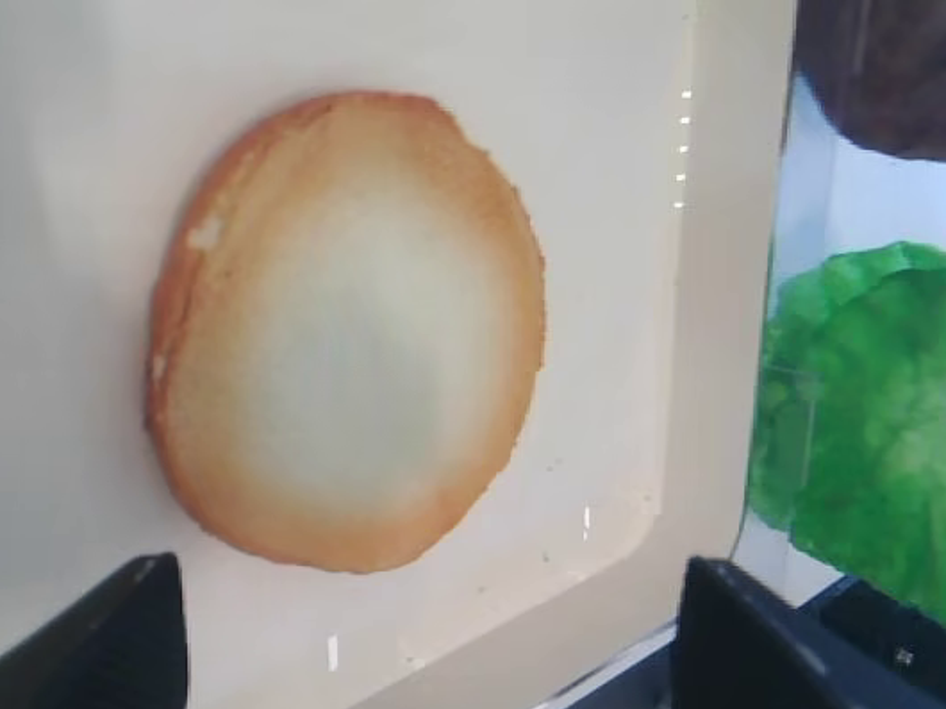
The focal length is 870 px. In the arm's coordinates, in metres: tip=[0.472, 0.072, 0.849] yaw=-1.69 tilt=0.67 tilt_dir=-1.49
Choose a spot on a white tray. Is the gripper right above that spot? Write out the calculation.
White tray: at (34, 147)
Spot straight below the gripper: (216, 462)
Error right in the image ≈ -0.028 m
Error up in the image ≈ 0.060 m
Image right, in the arm's axes = (cos(yaw), sin(yaw)) = (cos(-1.69), sin(-1.69)) = (-0.119, -0.993)
Image up, in the arm's axes = (-sin(yaw), cos(yaw)) = (0.993, -0.119)
Move = error right × image right + error up × image up = -0.028 × (-0.119, -0.993) + 0.060 × (0.993, -0.119) = (0.063, 0.021) m
New position = tip + move = (0.472, 0.072) + (0.063, 0.021) = (0.535, 0.093) m
Length of the move = √(0.063² + 0.021²) = 0.066 m
Lined up (within 0.02 m)? 0.066 ≥ 0.02, so no
